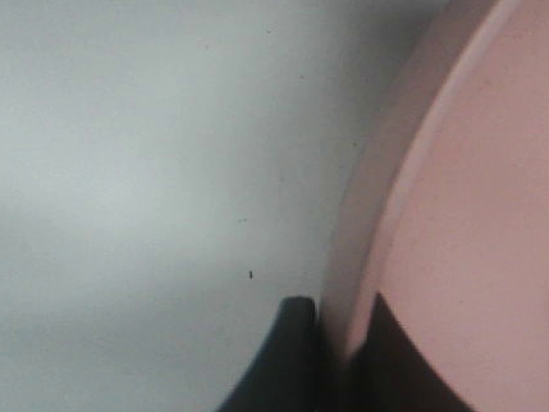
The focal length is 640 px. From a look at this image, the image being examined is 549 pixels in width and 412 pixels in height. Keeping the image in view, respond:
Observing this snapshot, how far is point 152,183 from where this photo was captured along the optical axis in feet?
0.62

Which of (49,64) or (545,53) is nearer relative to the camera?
(545,53)

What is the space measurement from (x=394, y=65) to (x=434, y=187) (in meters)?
0.12

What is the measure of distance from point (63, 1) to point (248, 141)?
0.215 feet

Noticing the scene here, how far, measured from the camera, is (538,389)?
0.14 m

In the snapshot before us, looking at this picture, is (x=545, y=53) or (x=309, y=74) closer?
(x=545, y=53)

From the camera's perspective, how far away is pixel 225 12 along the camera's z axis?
186 millimetres

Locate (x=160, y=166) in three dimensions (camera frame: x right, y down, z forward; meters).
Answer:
(-0.033, -0.011, 0.188)

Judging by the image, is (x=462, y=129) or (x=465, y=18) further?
(x=462, y=129)

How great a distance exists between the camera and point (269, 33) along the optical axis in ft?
0.64

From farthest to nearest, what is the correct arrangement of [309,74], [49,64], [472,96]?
[309,74] → [49,64] → [472,96]

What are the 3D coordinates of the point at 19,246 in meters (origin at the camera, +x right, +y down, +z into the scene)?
(-0.066, 0.010, 0.173)

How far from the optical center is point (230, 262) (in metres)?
0.21

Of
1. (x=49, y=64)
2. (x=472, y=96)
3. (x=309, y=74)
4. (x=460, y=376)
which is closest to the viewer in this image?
(x=472, y=96)

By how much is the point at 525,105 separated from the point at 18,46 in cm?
12.0

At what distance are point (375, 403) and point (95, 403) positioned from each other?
0.440 ft

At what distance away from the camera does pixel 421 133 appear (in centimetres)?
8.7

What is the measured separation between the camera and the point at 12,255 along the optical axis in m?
0.17

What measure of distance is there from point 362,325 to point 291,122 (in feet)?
0.39

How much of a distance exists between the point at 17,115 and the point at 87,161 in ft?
0.07

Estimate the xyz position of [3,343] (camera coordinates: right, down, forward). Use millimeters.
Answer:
(-71, 36, 177)

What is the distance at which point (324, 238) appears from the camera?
22.4 cm

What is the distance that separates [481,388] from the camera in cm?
13.7
